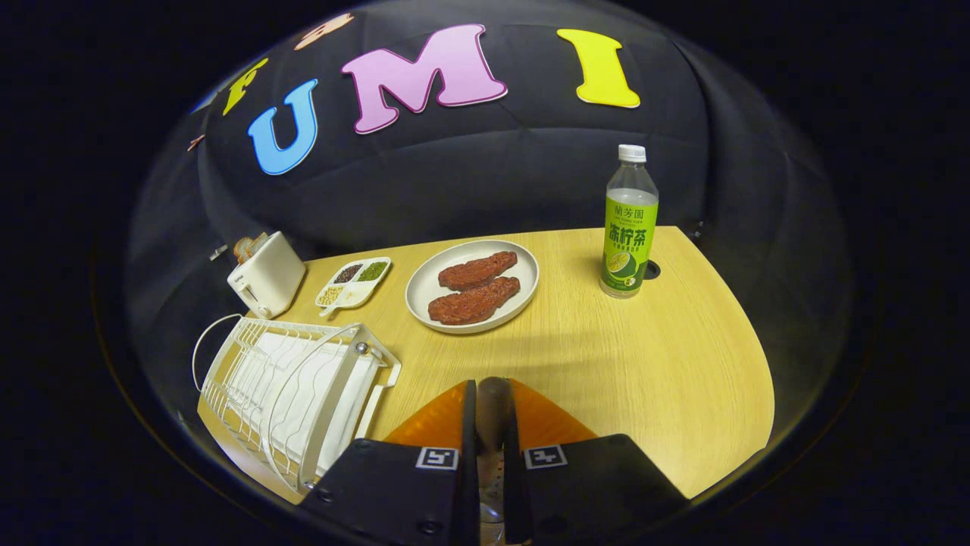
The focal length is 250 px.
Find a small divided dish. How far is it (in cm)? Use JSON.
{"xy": [348, 293], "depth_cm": 41.4}
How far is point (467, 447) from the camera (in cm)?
7.4
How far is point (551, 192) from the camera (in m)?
0.508
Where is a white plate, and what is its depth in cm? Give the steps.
Location: (422, 290)
Endpoints: (407, 306), (538, 268)
Size in pixels = sqrt((538 - 407)^2 + (306 - 268)^2) = 136 px
Physical size: about 19.8 cm
Distance from the camera = focal length * physical size / size in pixels = 250 * 19.8 / 136 = 36.4 cm
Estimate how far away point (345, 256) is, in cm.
58.1
